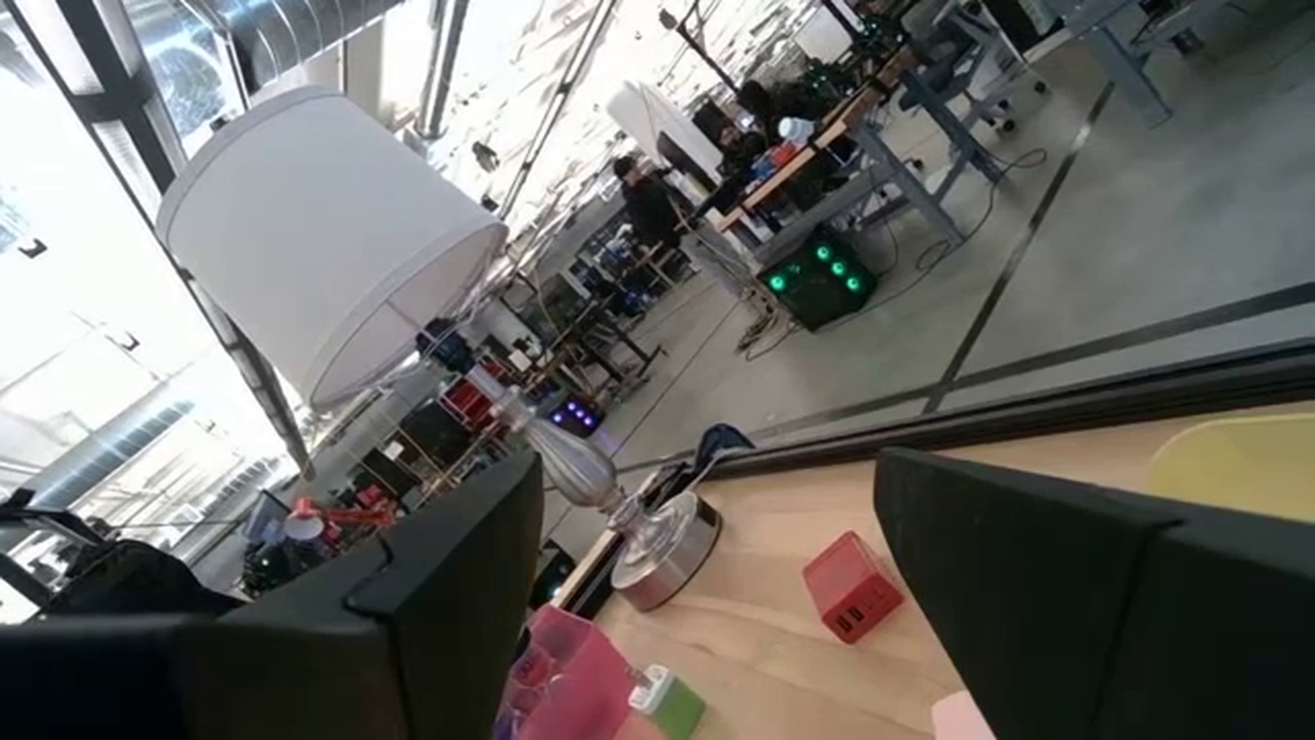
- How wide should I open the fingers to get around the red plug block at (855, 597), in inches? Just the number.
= 1.7
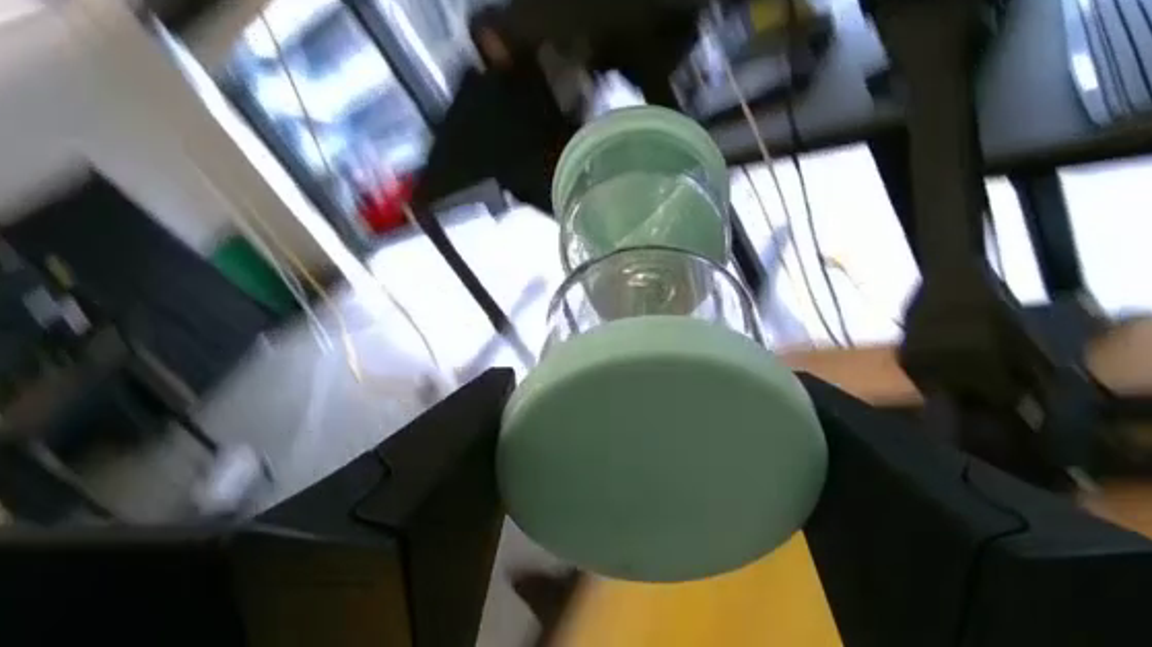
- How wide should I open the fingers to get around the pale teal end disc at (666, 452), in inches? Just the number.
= 1.7
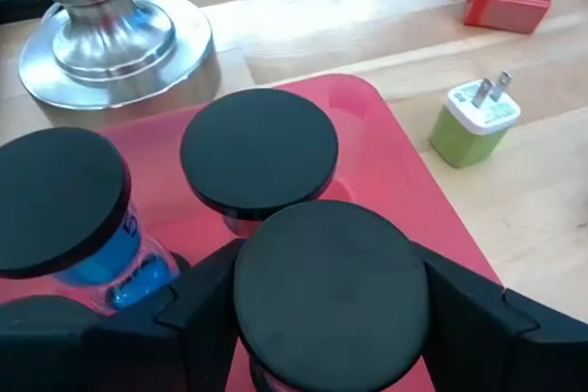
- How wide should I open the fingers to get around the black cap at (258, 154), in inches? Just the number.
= 1.7
